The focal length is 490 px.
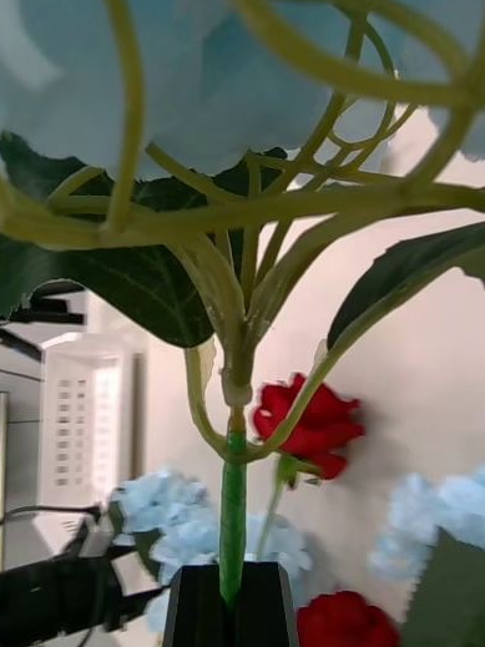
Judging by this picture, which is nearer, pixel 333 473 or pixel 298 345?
pixel 333 473

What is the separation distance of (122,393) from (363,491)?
1.645ft

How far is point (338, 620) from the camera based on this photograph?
342 millimetres

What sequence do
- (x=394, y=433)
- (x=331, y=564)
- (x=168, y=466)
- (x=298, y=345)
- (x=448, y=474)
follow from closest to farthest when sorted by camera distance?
1. (x=448, y=474)
2. (x=394, y=433)
3. (x=331, y=564)
4. (x=298, y=345)
5. (x=168, y=466)

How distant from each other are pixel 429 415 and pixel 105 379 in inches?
28.73

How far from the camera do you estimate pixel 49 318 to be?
132.3 centimetres

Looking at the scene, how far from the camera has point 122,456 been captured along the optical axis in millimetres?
786

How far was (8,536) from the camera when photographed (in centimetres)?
214.1

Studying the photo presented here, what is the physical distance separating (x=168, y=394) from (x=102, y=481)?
33.1 centimetres

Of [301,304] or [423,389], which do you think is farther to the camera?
[301,304]

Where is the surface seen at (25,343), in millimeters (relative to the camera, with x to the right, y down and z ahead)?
(-599, 55, 1324)

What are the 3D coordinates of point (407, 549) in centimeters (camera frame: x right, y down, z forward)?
(9.0, 12.4, 26.8)

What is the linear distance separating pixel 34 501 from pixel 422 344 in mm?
2328

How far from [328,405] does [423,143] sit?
20.5cm

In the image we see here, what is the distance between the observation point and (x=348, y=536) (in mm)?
399

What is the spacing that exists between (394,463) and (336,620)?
4.66 inches

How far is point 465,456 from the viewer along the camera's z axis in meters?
0.319

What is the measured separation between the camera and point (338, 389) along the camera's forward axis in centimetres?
42.2

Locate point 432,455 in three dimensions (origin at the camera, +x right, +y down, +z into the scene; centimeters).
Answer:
(13.0, 9.1, 34.0)

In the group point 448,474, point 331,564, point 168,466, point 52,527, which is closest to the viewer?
point 448,474

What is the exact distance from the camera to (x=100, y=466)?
950mm

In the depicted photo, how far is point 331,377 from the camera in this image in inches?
16.92

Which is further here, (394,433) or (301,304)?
(301,304)
